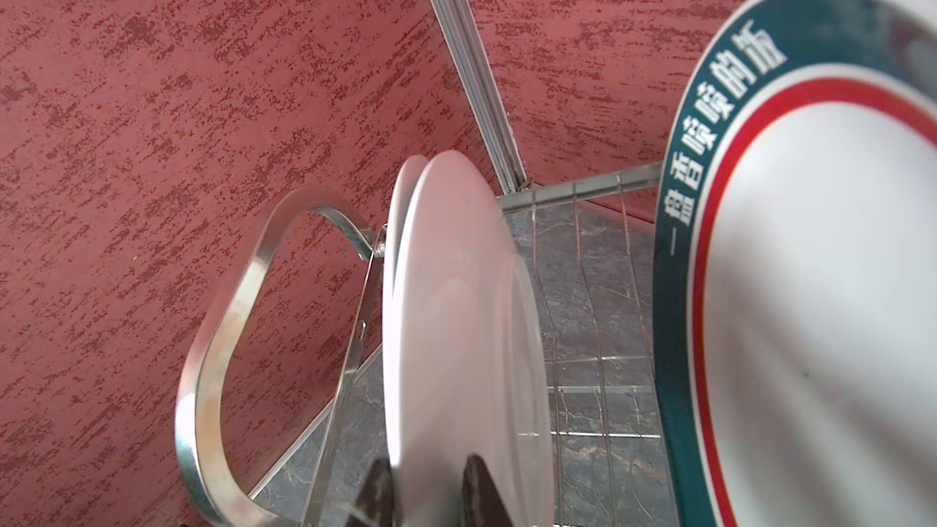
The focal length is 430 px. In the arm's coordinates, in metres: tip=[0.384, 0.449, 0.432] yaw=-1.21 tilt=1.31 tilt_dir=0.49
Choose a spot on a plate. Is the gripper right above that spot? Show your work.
Plate: pixel (847, 247)
Going straight down, the gripper lands at: (416, 487)
Error right in the image ≈ 0.112 m
Error up in the image ≈ 0.045 m
Image right, in the arm's axes = (cos(yaw), sin(yaw)) = (cos(-1.21), sin(-1.21)) = (0.353, -0.936)
Image up, in the arm's axes = (-sin(yaw), cos(yaw)) = (0.936, 0.353)
Move = error right × image right + error up × image up = 0.112 × (0.353, -0.936) + 0.045 × (0.936, 0.353) = (0.082, -0.089) m
New position = tip + move = (0.384, 0.449) + (0.082, -0.089) = (0.466, 0.360) m
Distance to move = √(0.082² + (-0.089)²) = 0.121 m
Lined up (within 0.02 m)? 0.121 ≥ 0.02, so no
